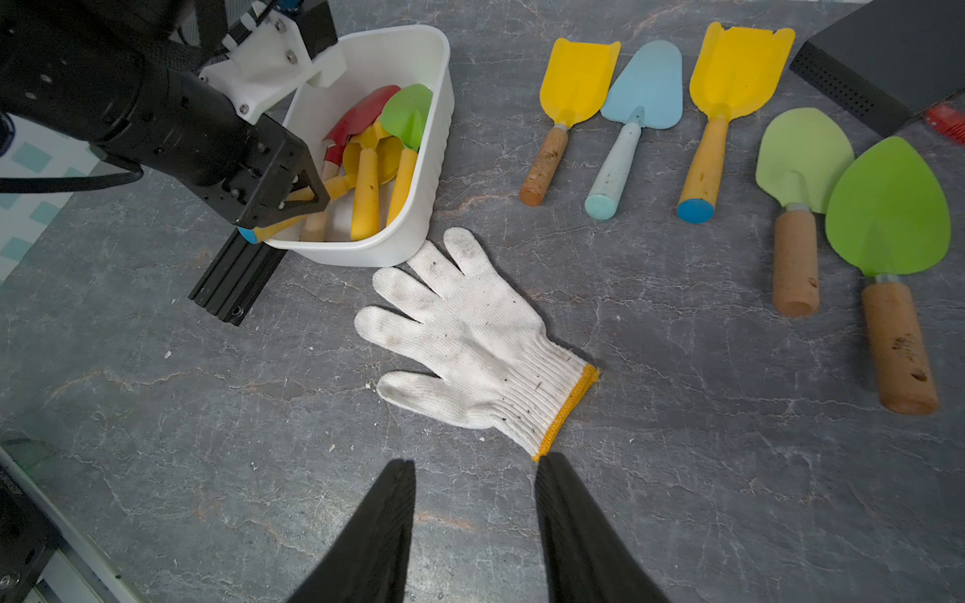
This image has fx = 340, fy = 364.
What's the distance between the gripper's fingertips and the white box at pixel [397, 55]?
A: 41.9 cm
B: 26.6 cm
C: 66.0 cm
A
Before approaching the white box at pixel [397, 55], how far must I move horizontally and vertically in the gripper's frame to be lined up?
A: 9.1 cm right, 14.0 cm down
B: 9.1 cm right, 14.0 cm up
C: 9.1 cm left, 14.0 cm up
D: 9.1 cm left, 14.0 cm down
C
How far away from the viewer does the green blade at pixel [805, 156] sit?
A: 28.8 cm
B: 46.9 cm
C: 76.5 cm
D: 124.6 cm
A
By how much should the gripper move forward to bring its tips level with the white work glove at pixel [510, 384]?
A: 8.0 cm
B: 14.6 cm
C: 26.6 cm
B
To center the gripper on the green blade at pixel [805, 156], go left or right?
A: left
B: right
B
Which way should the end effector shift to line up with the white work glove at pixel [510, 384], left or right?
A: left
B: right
B
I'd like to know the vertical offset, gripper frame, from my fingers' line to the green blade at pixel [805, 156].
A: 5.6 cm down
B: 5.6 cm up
B
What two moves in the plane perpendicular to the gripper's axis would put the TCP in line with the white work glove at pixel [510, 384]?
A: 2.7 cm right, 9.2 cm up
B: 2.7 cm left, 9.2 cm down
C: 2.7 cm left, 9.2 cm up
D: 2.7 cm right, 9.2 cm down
D
